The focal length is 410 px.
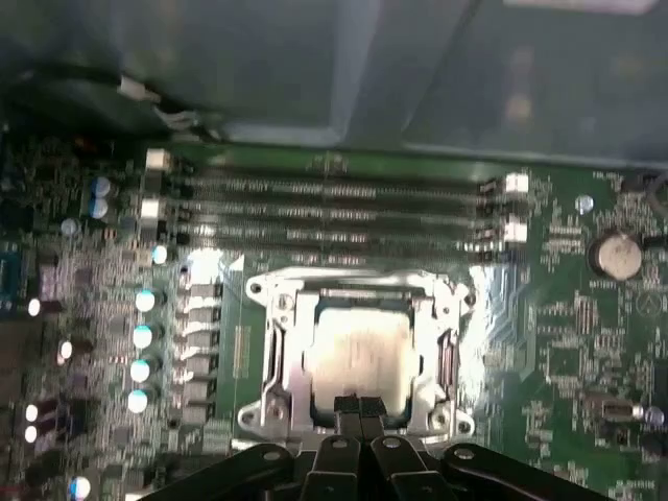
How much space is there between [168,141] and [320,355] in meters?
0.116

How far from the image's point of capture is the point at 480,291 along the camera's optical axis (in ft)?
0.610

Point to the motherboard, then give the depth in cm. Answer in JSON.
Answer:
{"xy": [586, 343], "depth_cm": 18.7}

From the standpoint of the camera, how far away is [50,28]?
11.0cm

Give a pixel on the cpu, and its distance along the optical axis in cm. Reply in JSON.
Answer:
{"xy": [359, 350], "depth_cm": 17.4}

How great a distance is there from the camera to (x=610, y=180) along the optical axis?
7.54 inches

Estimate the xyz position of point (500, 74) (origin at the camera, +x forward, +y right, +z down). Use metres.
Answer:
(0.116, 0.047, -0.051)

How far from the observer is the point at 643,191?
7.53 inches

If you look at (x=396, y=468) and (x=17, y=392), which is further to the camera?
(x=17, y=392)

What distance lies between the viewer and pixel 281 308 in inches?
7.00

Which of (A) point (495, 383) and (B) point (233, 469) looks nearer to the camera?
(B) point (233, 469)

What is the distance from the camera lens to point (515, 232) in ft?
0.558

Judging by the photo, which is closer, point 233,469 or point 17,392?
point 233,469

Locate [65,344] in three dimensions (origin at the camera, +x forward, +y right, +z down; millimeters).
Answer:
(167, -110, 36)

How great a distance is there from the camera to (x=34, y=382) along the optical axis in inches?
6.90

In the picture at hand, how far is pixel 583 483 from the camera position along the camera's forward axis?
18.4 cm

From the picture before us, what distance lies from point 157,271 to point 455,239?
0.133m

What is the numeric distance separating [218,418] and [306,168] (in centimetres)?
11.6

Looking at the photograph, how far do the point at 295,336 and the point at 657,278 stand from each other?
0.169 meters
